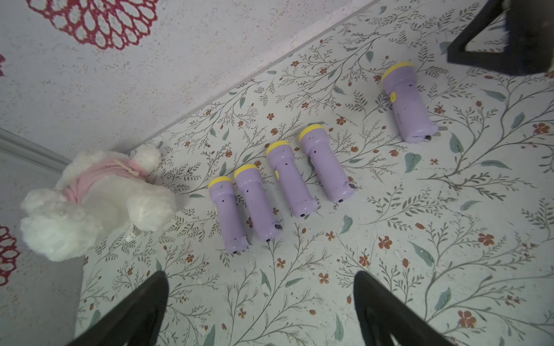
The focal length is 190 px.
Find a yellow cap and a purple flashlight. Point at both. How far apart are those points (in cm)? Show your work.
Yellow cap: pixel (314, 126), depth: about 31.2 cm
Purple flashlight: pixel (303, 204), depth: about 28.0 cm
Difference in the image plane: about 11.6 cm
Depth difference = 31.2 - 28.0 = 3.2 cm
Total distance = sqrt(difference in the image plane^2 + depth difference^2) = sqrt(11.6^2 + 3.2^2) = 12.0 cm
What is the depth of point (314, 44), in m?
0.448
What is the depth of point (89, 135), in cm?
51.2
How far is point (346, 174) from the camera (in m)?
0.307
